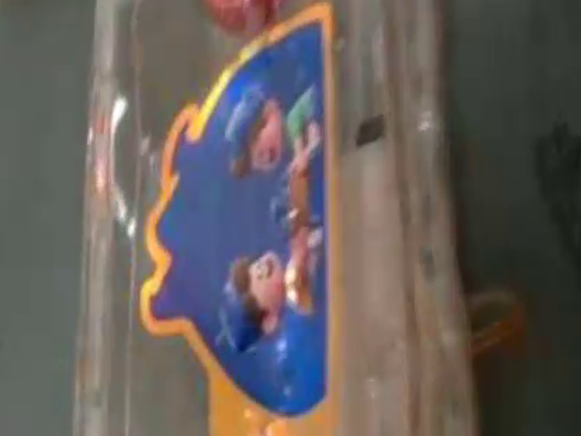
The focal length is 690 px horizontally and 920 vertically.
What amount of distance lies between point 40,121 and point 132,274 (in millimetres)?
110

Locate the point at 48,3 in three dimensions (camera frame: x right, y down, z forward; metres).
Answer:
(-0.099, -0.066, 0.264)

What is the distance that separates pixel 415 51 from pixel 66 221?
14.0 cm

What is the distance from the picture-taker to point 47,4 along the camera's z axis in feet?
0.868

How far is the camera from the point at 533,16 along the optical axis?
6.40 inches

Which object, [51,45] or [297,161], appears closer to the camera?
[297,161]

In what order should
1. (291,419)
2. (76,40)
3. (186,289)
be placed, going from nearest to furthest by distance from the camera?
(291,419), (186,289), (76,40)

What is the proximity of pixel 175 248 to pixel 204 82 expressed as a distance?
0.033 metres

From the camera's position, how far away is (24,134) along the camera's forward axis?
0.836 ft

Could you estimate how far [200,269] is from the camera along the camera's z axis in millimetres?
154

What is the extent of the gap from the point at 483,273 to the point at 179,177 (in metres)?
0.071

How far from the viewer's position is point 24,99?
260 mm

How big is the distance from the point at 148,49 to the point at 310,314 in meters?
0.080

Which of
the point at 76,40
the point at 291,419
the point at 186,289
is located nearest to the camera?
the point at 291,419

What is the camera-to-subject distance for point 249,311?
0.473 ft

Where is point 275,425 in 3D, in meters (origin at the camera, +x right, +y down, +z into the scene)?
(-0.004, 0.030, 0.135)

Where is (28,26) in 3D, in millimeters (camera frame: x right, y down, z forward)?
(-109, -60, 268)

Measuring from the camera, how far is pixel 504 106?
0.532 ft

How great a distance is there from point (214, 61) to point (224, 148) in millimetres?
21

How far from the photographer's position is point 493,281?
6.14 inches

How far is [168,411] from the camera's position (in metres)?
0.151

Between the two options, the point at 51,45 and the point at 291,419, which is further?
the point at 51,45
